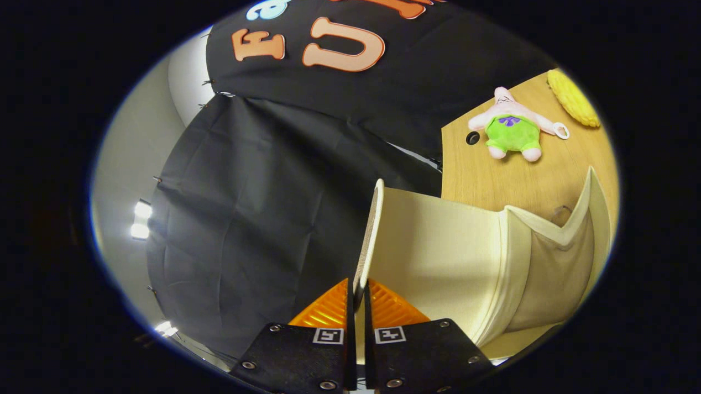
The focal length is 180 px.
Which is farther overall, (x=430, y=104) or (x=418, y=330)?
(x=430, y=104)

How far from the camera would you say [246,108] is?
78.1 centimetres

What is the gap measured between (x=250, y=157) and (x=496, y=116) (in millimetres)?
917

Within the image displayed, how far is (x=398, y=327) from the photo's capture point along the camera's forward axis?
0.064 metres

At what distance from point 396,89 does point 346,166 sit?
47.4 cm

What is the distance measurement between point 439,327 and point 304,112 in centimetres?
100.2

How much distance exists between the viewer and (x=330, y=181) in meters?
0.807

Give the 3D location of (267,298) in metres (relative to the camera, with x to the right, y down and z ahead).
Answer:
(-0.355, 0.485, 0.591)

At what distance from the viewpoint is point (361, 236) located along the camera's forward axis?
0.785 m

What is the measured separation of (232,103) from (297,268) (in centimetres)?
110.6

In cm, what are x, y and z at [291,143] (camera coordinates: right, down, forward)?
(-28.6, -29.7, 80.6)

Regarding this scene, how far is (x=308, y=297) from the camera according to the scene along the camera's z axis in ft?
2.102

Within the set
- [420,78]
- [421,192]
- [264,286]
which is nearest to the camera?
[420,78]

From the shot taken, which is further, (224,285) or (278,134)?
(278,134)

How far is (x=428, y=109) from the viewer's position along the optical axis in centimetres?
66.1

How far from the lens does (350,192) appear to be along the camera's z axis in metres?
0.828

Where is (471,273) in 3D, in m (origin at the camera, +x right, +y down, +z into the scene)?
(0.149, 0.108, 0.168)

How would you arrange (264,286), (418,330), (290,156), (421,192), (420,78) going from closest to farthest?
1. (418,330)
2. (420,78)
3. (264,286)
4. (290,156)
5. (421,192)

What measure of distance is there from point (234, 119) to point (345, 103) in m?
0.612

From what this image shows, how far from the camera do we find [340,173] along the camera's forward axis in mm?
844

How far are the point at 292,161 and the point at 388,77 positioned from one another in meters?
0.591

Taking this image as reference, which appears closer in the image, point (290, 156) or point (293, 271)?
point (293, 271)

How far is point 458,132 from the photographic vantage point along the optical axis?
0.554 metres
